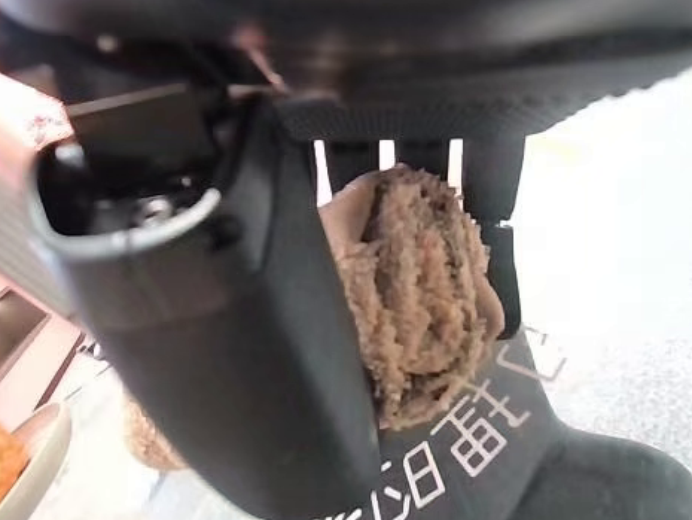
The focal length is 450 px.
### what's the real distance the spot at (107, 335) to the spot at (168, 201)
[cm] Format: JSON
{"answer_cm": 2.0}

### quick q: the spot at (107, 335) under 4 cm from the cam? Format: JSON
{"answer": false}

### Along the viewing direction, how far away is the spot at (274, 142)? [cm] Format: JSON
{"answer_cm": 6.3}

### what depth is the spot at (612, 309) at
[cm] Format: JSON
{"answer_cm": 56.2}

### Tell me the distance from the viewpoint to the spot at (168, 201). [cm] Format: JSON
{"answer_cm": 6.0}

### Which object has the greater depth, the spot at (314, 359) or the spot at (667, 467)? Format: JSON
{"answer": "spot at (667, 467)"}

